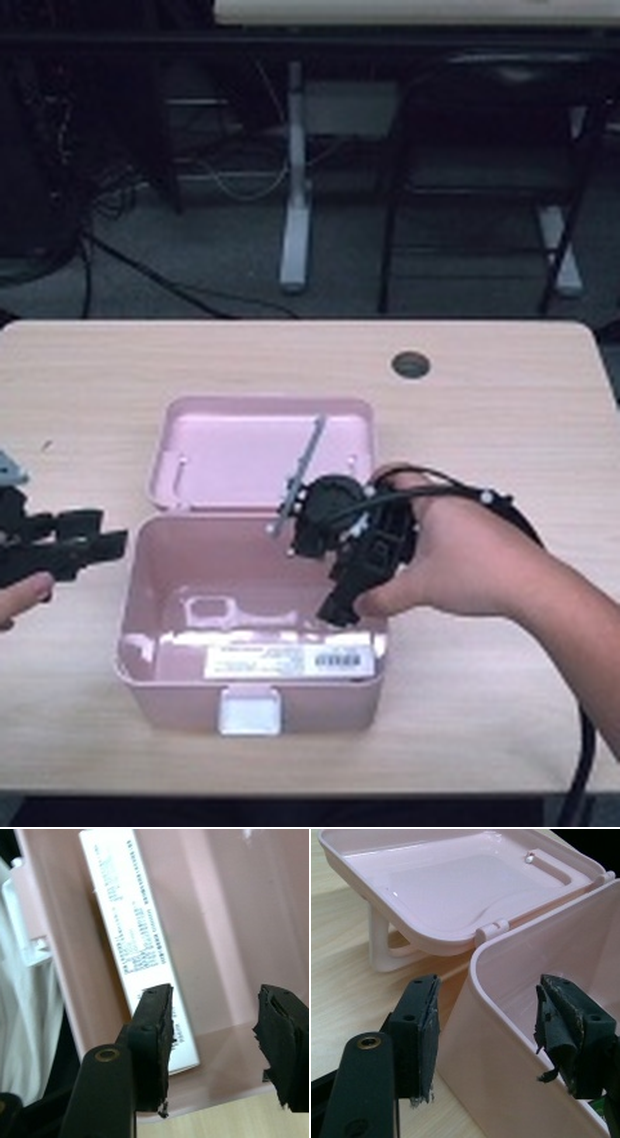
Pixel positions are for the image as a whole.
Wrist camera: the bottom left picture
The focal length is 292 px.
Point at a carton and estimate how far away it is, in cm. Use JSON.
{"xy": [138, 943], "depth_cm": 15.6}
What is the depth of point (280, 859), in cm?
24.6
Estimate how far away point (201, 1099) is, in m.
0.131
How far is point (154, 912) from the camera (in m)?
0.156
